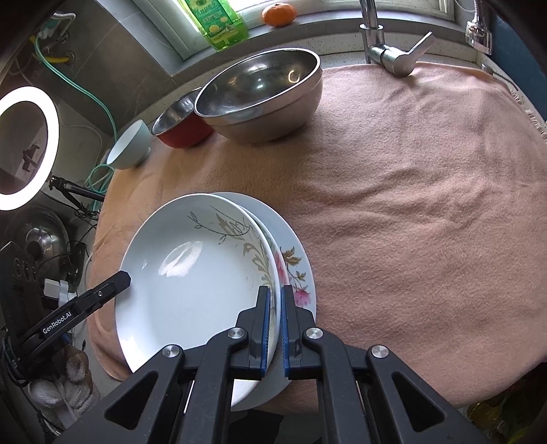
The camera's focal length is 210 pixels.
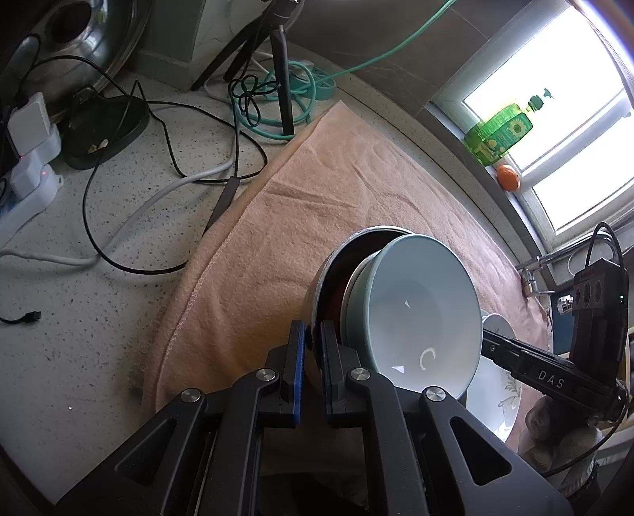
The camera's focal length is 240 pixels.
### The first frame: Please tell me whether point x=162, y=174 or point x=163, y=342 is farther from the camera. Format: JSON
{"result": "point x=162, y=174"}

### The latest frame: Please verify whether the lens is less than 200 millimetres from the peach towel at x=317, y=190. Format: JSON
{"result": false}

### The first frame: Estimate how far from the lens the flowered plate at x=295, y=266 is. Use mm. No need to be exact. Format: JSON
{"result_mm": 148}

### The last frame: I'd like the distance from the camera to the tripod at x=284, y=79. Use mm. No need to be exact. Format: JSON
{"result_mm": 235}

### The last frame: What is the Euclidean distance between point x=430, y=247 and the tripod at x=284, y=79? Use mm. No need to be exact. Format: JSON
{"result_mm": 257}

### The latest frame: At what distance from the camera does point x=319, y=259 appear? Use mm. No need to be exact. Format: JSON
{"result_mm": 218}

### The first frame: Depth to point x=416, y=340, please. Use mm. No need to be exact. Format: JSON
{"result_mm": 120}

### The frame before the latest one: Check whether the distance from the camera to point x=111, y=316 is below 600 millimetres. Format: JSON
{"result": true}

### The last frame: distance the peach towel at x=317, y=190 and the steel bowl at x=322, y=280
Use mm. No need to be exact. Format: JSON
{"result_mm": 140}

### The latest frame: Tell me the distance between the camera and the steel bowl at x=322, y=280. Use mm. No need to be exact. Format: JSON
{"result_mm": 130}

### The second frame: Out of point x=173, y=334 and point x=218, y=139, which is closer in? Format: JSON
{"result": "point x=173, y=334"}

